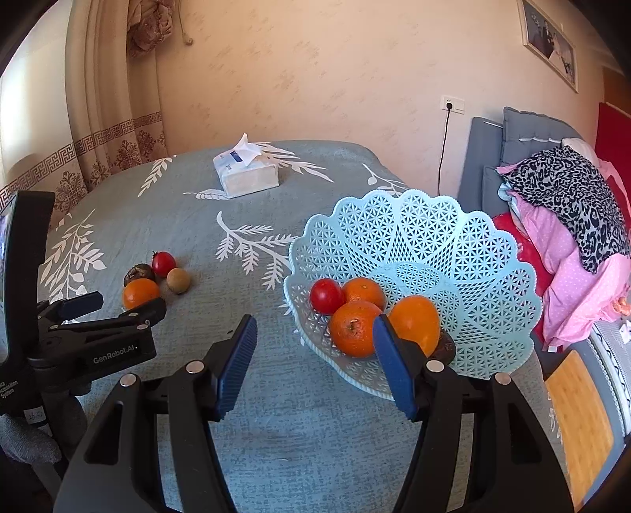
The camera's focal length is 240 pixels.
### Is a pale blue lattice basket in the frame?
yes

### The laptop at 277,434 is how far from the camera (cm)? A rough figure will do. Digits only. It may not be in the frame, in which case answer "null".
null

